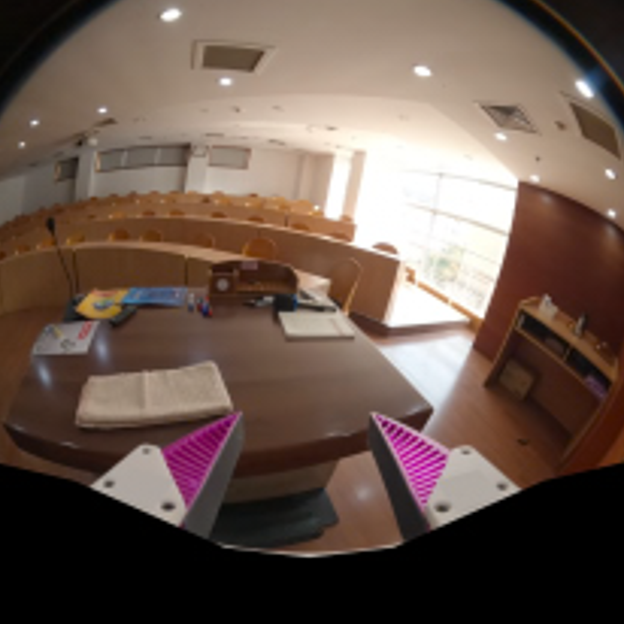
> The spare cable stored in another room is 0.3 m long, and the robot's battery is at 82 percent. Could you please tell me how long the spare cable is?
The spare cable is 0.3 m long.
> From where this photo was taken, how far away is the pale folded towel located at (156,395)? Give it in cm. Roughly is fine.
51 cm
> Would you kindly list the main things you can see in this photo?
I can see a brown table with a folded towel, magazines and a wooden organizer on it, along with rows of seats, a large window, a side stand and ceiling lights.
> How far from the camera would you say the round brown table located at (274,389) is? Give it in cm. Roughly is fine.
64 cm
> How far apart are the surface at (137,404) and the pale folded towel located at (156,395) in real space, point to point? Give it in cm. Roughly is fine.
5 cm
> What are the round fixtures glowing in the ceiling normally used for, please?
Lighting the room.
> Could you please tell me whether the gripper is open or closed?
The gripper is open.
